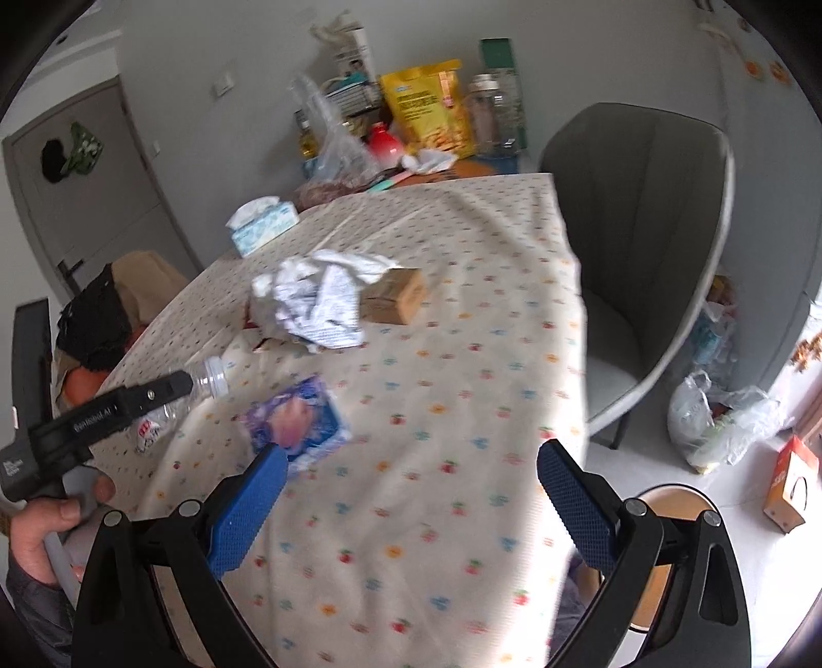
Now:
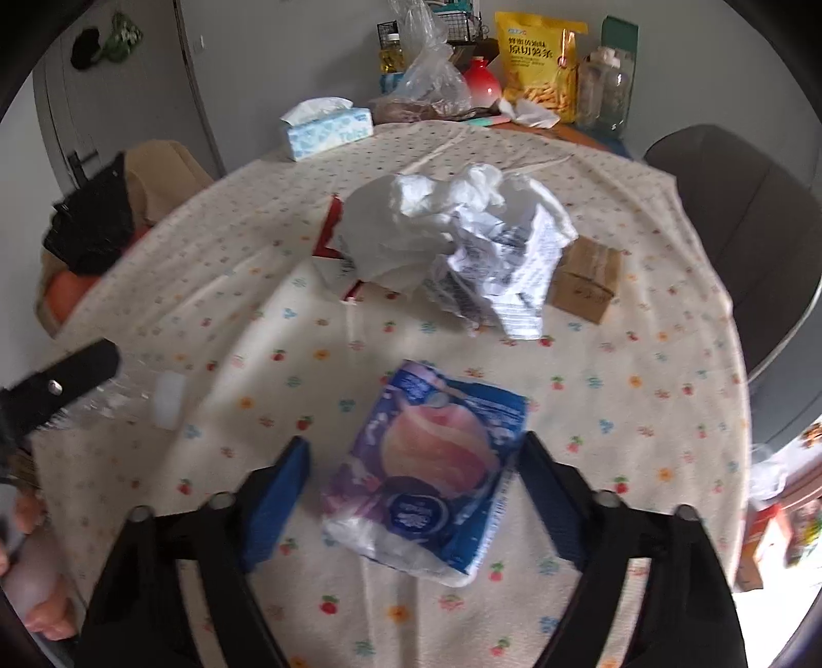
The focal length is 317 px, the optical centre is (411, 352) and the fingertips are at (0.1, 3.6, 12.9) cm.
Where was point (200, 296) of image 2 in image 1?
[185, 366]
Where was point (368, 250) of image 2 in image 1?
[261, 319]
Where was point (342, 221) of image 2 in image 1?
[251, 305]
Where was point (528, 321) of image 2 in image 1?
[345, 335]
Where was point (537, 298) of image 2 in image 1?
[347, 320]
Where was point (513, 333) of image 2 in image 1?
[332, 345]
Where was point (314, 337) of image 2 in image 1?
[243, 375]
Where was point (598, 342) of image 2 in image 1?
[399, 335]
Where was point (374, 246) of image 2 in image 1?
[261, 316]
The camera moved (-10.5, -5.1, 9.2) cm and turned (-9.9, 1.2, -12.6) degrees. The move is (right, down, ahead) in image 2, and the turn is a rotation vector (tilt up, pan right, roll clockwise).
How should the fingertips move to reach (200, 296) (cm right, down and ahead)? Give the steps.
Match in image 1: (185, 366)
Lens distortion: significant, but it mostly cancels in the depth
Corrected for the turn = (185, 366) rotated by (9.9, -1.2, 12.6) degrees = (179, 259)
Disparity in y = 259 - 296 = -37 px
Pixels from centre = 259 - 352 = -93 px
Depth = (focal length * move down - pixels from centre * move ahead) / disparity = (317 * (-5.1) - (-93) * 9.2) / (-37) = (-1616.7 - (-855.6)) / (-37) = -761.1 / (-37) = 20.6 cm
Right of the camera ≈ -16.5 cm
Down from the camera ≈ -4.4 cm
Offset = (right, down, depth) - fingertips = (-16.5, -4.4, 20.6) - (0.1, 3.6, 12.9) = (-16.6, -8.0, 7.7) cm
Would closing now pinch that exact spot? no
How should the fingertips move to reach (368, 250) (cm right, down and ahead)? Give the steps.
Match in image 1: (261, 319)
Lens distortion: too large to triangulate
Depth by eye ≈ 16.1 cm
Right of the camera ≈ -2.3 cm
Down from the camera ≈ -5.4 cm
Offset = (right, down, depth) - fingertips = (-2.3, -5.4, 16.1) - (0.1, 3.6, 12.9) = (-2.4, -9.0, 3.2) cm
Would closing now pinch that exact spot? no
